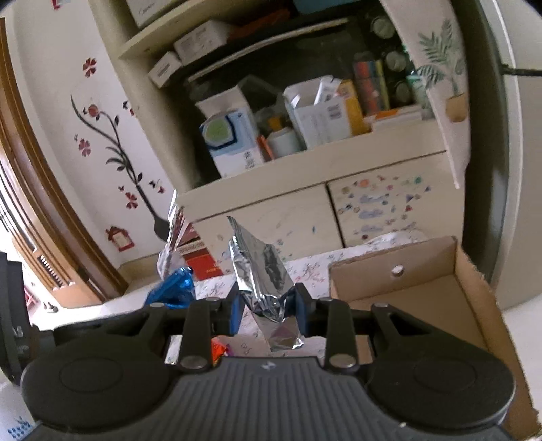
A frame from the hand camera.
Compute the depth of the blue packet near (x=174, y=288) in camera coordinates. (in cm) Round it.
22 centimetres
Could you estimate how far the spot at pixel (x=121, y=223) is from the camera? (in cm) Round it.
116 centimetres
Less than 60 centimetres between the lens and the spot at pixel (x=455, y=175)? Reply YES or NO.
YES
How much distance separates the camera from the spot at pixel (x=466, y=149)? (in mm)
322 millimetres
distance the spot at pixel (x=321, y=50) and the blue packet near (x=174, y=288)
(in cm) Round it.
44 centimetres
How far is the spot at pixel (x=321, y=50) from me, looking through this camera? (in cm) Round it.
36 centimetres
